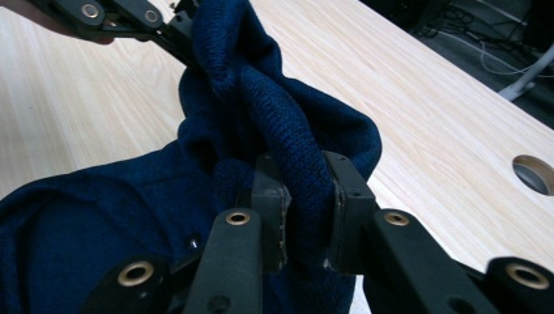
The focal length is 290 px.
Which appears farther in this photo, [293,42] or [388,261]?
[293,42]

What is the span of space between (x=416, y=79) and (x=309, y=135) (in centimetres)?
34.1

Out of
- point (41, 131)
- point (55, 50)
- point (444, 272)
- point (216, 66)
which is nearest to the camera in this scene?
point (444, 272)

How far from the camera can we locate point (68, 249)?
206mm

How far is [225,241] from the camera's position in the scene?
64 millimetres

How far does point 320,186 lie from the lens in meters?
0.083

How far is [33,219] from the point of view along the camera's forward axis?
0.213 meters

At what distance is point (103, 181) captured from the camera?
23.4cm

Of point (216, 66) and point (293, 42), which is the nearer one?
point (216, 66)

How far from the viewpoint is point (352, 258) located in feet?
0.265

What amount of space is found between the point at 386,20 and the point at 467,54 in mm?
1492

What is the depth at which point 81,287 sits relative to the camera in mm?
193

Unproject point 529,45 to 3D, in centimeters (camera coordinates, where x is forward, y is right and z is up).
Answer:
(160.4, 143.8, 63.3)

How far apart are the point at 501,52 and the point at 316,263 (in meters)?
2.095

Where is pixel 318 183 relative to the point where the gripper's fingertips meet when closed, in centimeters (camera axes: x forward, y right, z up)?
(-2.9, 0.3, -0.1)

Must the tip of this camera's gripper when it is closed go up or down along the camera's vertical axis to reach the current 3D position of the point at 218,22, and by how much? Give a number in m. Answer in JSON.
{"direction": "up", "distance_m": 0.058}

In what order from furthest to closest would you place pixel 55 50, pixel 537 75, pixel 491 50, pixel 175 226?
pixel 491 50
pixel 537 75
pixel 55 50
pixel 175 226

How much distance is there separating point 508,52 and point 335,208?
6.986ft

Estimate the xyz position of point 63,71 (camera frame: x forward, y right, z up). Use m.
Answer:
(0.313, -0.237, 0.095)

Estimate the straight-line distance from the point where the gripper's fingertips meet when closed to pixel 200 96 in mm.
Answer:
83

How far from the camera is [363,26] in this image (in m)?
0.429

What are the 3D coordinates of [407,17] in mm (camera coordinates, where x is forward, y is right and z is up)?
(1565, 724, 771)

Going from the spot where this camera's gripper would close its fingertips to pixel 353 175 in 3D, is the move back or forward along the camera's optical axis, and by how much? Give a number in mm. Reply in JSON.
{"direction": "back", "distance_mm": 24}

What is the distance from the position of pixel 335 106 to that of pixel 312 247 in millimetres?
79

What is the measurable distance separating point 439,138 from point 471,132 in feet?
0.145

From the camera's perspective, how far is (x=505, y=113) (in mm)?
349

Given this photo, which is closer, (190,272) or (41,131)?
(190,272)
